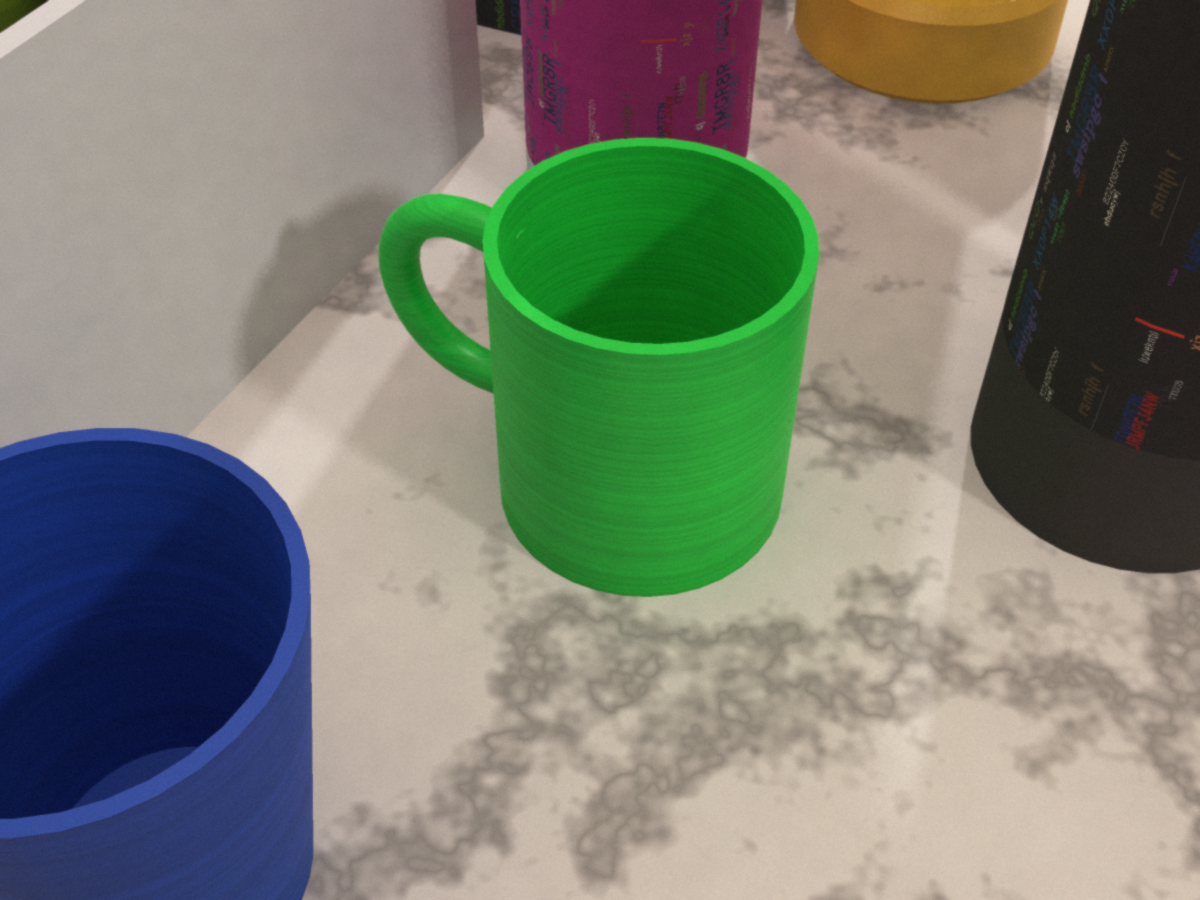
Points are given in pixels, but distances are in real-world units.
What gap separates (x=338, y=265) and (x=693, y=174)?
0.124 metres

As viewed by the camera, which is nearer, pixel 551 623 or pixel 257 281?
pixel 551 623

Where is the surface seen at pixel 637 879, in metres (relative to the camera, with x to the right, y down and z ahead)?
(0.008, 0.086, 0.290)

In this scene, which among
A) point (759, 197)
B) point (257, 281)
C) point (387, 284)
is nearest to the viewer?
point (759, 197)

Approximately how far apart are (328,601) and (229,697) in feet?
0.157

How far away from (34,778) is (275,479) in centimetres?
10.1

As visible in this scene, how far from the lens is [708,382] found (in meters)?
0.288

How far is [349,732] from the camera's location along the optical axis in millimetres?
313

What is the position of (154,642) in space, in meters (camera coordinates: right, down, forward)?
(-0.088, 0.038, 0.285)

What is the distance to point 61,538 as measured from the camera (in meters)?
0.264

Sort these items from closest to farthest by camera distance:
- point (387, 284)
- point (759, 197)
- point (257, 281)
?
point (759, 197) → point (387, 284) → point (257, 281)

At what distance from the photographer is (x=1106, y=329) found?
0.301 metres

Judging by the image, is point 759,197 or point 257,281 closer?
point 759,197

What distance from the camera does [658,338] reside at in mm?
368

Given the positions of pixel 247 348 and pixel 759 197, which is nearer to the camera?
pixel 759 197

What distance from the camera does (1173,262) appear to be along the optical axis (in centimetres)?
28.0

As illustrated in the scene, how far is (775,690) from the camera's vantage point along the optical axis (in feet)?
1.051

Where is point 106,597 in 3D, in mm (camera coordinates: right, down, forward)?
(-94, 28, 275)

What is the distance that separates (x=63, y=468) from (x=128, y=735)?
0.233 feet

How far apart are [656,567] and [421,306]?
8.7cm

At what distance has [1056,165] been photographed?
30.1 centimetres

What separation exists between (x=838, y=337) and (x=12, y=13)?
228mm

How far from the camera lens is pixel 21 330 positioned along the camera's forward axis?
0.995ft
